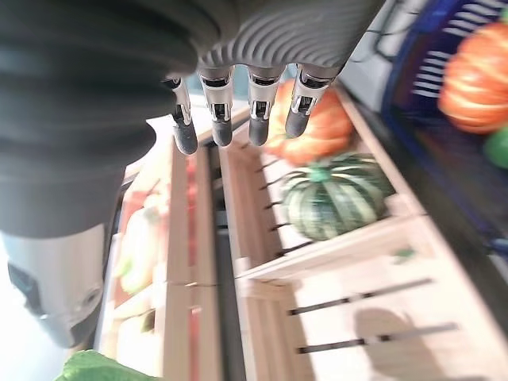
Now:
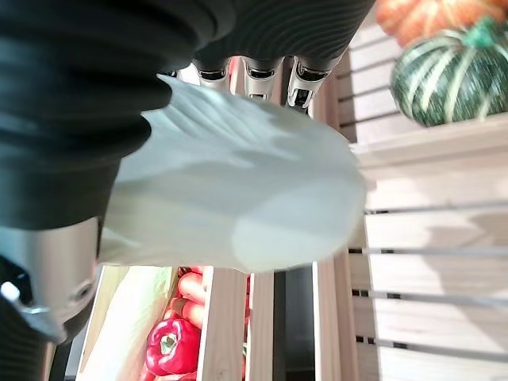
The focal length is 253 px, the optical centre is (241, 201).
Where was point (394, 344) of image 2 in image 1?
out of view
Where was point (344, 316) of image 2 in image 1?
out of view
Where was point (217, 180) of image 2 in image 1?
out of view
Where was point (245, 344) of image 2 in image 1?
out of view
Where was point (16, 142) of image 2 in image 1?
on the gripper
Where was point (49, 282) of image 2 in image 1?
on the gripper
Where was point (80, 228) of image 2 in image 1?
on the gripper
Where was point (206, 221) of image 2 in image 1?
out of view
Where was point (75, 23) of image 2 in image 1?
on the gripper
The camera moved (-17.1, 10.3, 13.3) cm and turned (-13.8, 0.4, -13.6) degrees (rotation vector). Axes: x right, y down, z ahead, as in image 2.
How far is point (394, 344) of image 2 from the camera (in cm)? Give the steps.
In image 1: out of view, so can't triangulate
Depth by eye ≈ 43.1 cm
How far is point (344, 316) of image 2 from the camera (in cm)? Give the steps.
In image 1: out of view, so can't triangulate
Depth by eye ≈ 47.7 cm
